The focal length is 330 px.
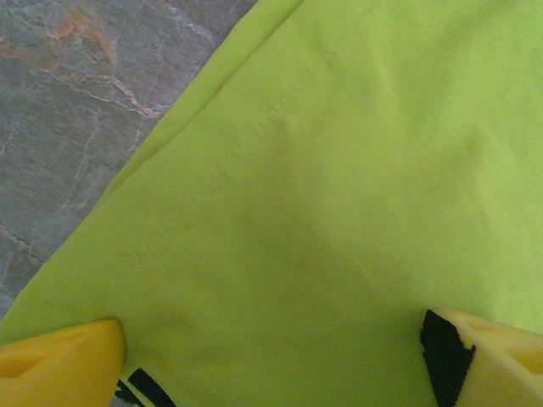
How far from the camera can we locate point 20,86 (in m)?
0.100

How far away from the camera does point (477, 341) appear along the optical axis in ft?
0.232

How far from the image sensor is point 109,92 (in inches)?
4.14

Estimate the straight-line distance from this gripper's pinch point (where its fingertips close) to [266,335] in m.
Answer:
0.021

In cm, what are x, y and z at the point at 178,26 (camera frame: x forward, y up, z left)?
(10.9, 5.9, 2.9)

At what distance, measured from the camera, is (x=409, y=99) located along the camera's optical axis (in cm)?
11.7

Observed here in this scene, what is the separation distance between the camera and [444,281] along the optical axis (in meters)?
0.117

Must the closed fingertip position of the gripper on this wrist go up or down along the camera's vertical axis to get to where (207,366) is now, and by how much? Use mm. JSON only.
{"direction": "down", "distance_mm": 19}

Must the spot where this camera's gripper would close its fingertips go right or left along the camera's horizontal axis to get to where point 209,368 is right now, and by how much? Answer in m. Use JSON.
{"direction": "left", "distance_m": 0.020}

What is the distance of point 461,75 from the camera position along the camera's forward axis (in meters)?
0.117

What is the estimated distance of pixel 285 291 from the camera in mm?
113

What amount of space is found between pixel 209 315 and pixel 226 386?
0.025m

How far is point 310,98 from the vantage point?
0.370 ft

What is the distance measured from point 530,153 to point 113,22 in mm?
152

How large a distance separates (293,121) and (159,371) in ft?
0.303

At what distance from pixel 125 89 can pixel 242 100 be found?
0.122 feet

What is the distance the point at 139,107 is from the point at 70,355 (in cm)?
7.3

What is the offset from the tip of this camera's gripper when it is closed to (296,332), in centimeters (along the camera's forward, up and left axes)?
(2.0, -0.9, -0.9)

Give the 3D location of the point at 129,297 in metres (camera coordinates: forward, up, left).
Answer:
(0.102, -0.029, 0.043)

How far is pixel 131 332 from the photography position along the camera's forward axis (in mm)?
104

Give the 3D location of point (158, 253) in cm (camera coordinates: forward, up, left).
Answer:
(10.5, -1.6, 3.4)

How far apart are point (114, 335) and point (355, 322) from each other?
76 millimetres
